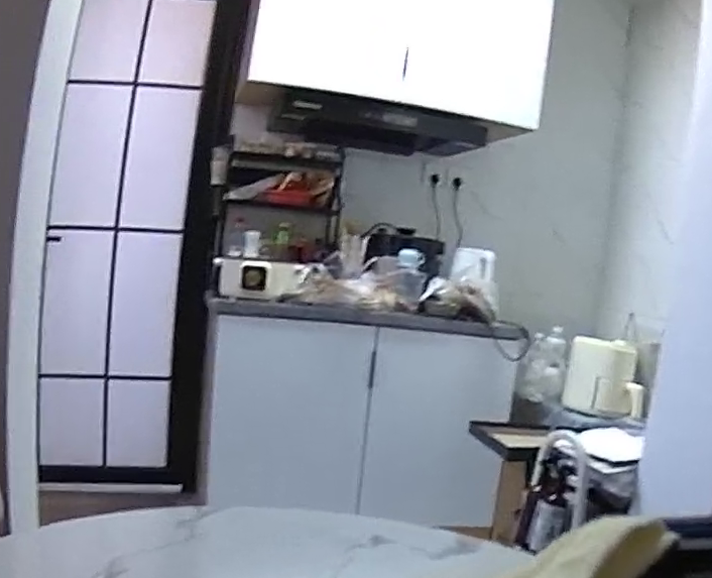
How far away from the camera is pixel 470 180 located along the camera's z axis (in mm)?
2807

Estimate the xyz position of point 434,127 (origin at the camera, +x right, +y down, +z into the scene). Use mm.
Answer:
(242, -534, 2393)

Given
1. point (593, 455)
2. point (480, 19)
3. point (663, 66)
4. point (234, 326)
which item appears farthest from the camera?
point (663, 66)

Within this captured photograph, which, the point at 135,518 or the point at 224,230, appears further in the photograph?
the point at 224,230

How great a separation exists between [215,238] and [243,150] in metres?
0.32

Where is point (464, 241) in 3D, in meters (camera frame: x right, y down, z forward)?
(0.404, -0.185, 2.810)

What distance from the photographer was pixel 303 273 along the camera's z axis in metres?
2.26

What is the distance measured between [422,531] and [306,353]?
1572 mm

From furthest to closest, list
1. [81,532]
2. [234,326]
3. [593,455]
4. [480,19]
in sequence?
[480,19], [234,326], [593,455], [81,532]

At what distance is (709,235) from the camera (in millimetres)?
1312

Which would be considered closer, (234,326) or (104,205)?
(234,326)

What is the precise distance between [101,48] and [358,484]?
1.78 m

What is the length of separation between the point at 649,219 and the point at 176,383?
184.3cm

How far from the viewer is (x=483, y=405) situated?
2328mm

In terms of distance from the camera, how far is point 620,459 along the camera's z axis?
1428mm

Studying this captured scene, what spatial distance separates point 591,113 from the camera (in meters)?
2.91

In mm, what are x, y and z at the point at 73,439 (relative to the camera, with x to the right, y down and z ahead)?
(-1038, 499, 2544)

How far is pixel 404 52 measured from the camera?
232.5 centimetres

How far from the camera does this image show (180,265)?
2611mm

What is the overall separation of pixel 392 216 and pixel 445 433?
0.85 meters

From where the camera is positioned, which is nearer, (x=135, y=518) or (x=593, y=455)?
(x=135, y=518)

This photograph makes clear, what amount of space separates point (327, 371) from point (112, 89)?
1299mm

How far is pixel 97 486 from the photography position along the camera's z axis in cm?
256.0
